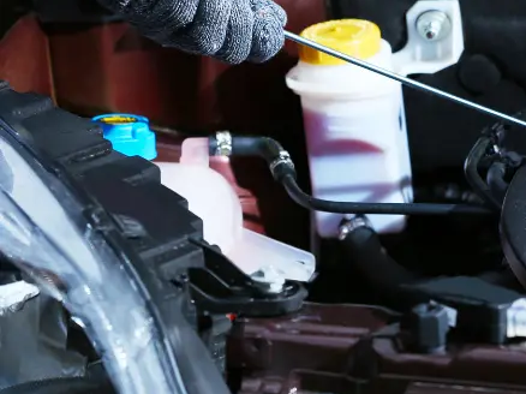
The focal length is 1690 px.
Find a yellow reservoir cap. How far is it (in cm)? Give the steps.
Location: (341, 41)
Edge pixels: (300, 47), (381, 35)
Span in pixels = √((381 - 300)² + (47 - 35)²) = 82 px
Physical span ≈ 6.3 cm
Distance = focal length × physical span / span in pixels = 1690 × 6.3 / 82 = 129.8 cm
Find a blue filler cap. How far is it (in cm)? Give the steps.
Location: (129, 135)
Edge pixels: (99, 115), (156, 151)
Span in pixels = √((156 - 99)² + (151 - 115)²) = 67 px
Physical span ≈ 5.1 cm
Distance = focal length × physical span / span in pixels = 1690 × 5.1 / 67 = 128.6 cm
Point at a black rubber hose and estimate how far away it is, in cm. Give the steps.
Location: (320, 204)
Edge pixels: (209, 144), (492, 212)
Span in pixels = √((492 - 209)² + (212 - 144)²) = 291 px
Physical span ≈ 22.7 cm
Distance = focal length × physical span / span in pixels = 1690 × 22.7 / 291 = 131.8 cm
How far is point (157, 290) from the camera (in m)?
1.03
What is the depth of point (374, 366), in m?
1.03
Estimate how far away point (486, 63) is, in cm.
137.8
